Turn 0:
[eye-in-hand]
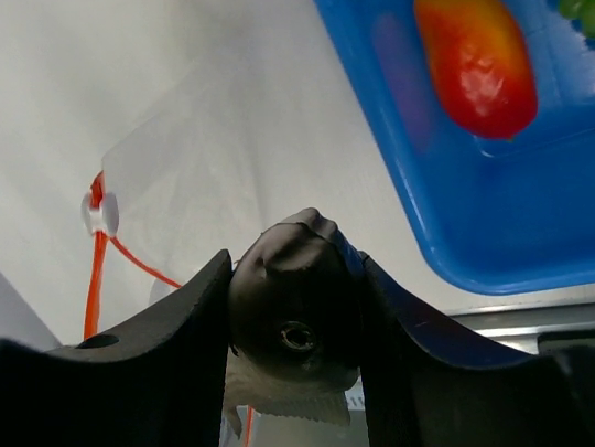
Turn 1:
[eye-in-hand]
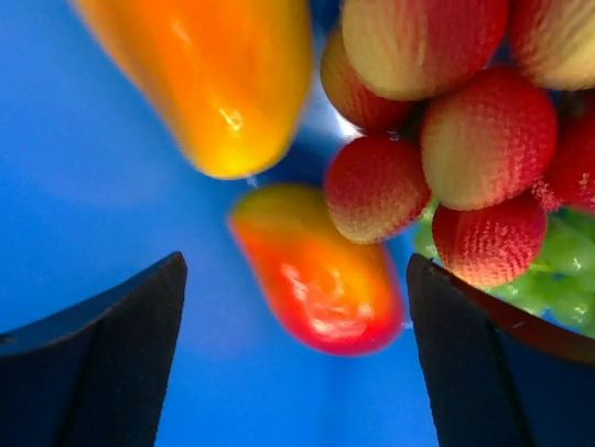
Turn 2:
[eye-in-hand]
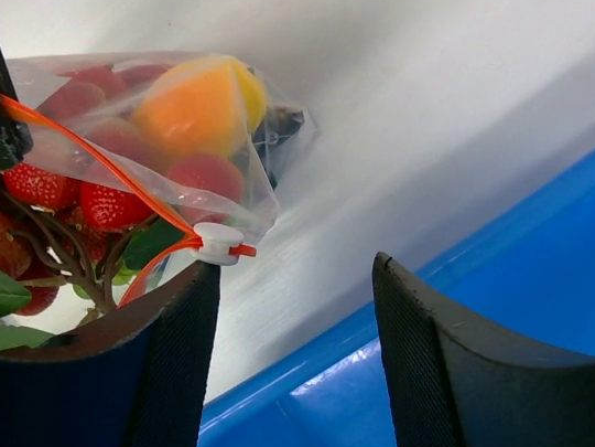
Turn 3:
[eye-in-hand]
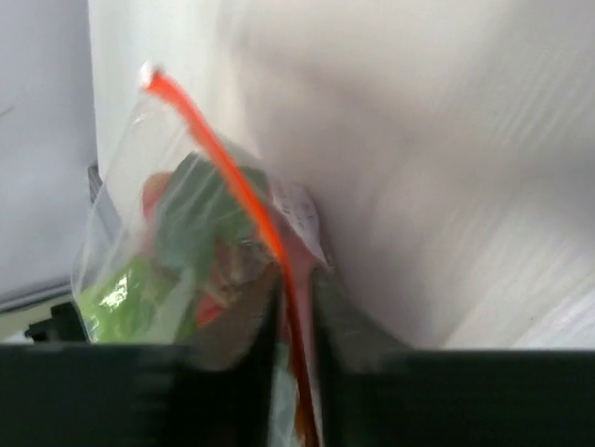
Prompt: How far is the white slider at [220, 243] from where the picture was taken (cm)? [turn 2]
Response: 14.7

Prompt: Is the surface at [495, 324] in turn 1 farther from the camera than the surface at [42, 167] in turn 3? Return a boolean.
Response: False

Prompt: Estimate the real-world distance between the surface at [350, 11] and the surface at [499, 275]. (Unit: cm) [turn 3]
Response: 13.7

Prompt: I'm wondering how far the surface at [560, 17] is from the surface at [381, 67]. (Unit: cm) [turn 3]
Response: 7.6

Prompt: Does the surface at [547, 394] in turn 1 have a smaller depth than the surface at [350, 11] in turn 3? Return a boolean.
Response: True

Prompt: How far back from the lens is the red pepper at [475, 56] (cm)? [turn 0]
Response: 28.9

